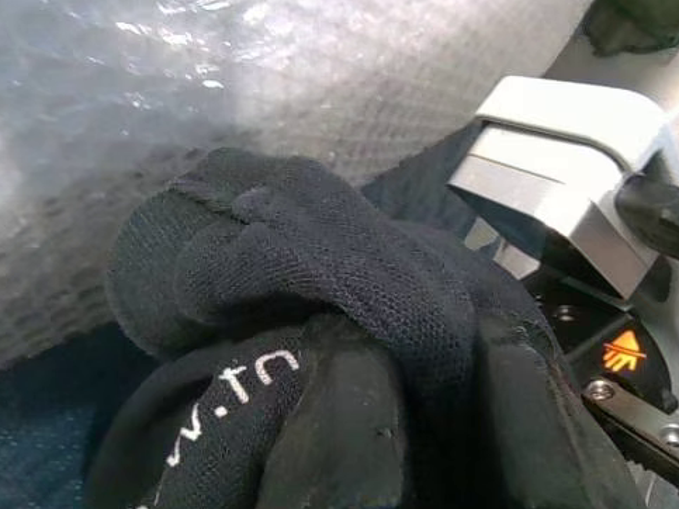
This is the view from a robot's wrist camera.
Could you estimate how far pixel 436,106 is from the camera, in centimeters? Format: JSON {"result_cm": 23.3}
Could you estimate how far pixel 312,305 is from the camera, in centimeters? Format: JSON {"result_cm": 8.8}
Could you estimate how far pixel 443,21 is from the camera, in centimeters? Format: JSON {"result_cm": 18.5}
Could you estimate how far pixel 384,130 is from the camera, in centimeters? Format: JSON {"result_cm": 21.3}
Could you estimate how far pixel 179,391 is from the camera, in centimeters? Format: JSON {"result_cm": 10.2}
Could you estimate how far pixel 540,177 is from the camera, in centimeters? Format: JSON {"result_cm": 10.5}
